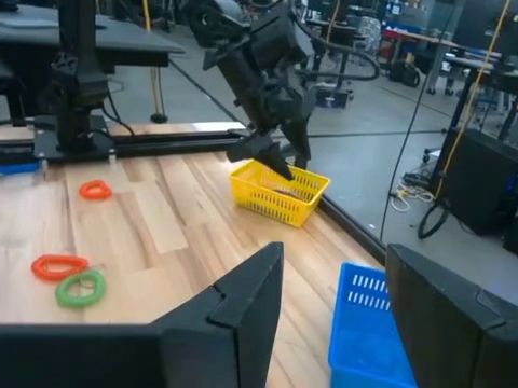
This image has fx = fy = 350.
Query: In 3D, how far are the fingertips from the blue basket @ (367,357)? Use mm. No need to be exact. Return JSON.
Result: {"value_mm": 326}
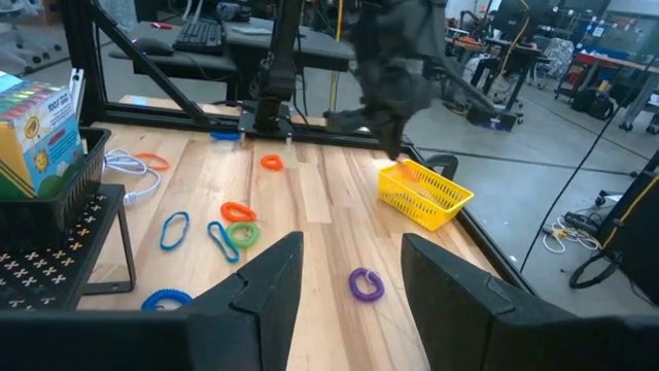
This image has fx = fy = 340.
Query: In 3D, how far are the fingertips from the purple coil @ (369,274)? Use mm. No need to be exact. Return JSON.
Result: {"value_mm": 371}
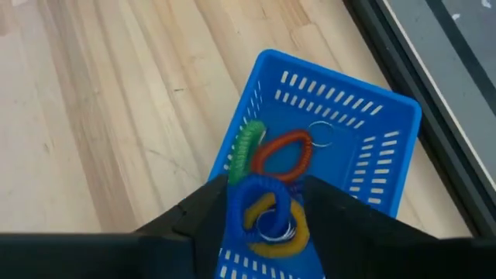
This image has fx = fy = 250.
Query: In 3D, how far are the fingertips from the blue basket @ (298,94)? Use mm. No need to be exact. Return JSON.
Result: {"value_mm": 104}
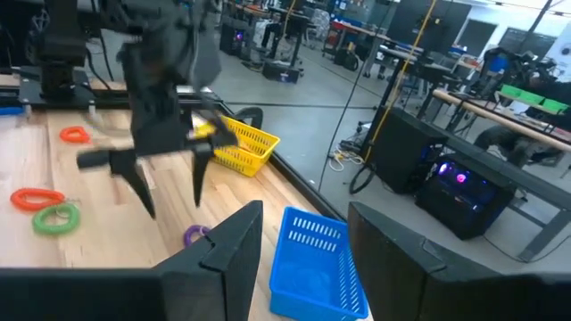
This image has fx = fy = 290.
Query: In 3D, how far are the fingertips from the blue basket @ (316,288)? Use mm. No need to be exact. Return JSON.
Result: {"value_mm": 322}
